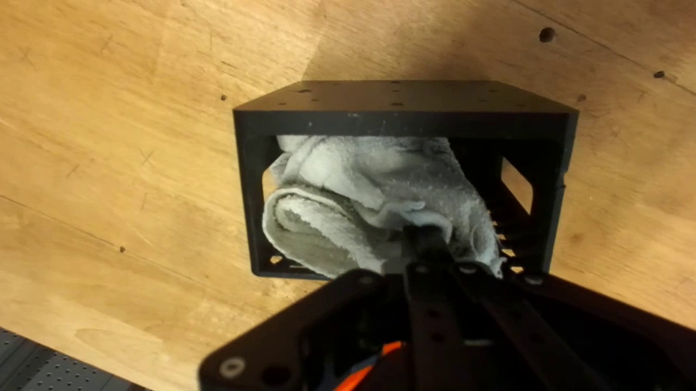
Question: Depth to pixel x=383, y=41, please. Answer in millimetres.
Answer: 270

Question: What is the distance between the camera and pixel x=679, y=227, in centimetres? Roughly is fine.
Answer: 29

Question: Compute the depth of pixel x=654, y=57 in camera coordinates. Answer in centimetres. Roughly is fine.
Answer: 26

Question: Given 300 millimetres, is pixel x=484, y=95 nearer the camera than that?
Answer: yes

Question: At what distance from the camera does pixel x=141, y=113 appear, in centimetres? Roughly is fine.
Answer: 31

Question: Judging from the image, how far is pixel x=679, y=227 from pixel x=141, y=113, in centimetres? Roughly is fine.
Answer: 41

